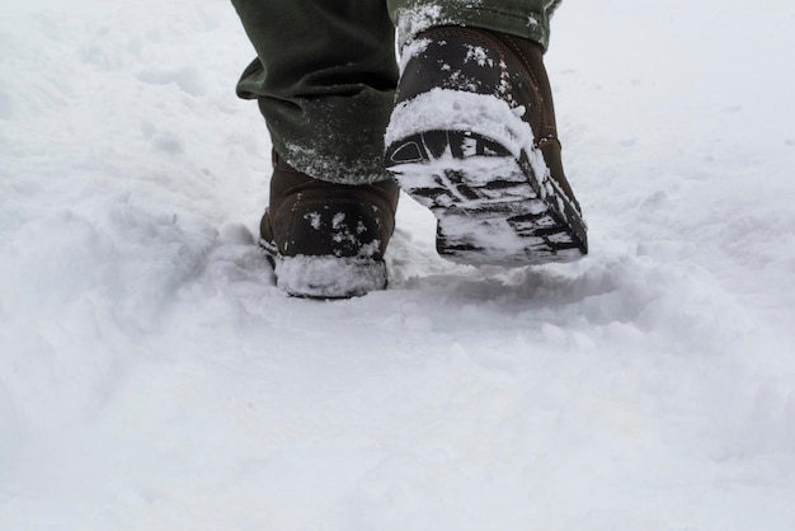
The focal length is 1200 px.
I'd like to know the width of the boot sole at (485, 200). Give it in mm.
105 millimetres

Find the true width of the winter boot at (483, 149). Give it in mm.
132 millimetres

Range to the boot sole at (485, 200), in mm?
972 millimetres

